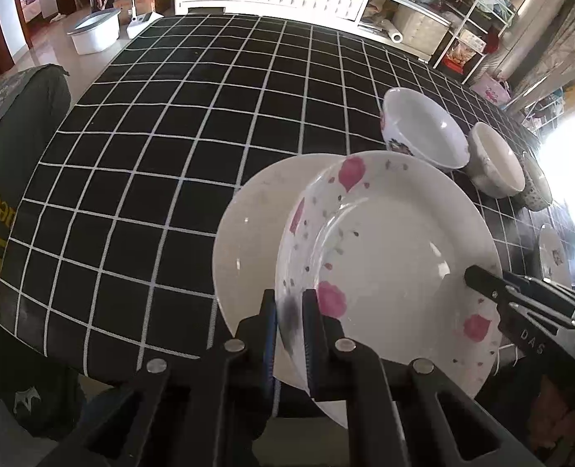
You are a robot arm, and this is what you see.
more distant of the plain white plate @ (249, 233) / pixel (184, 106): pixel (184, 106)
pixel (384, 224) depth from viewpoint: 16.7 cm
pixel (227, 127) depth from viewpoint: 23.6 cm
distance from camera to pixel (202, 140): 22.5 cm
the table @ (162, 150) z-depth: 21.3 cm
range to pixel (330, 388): 6.5 cm
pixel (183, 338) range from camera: 16.0 cm
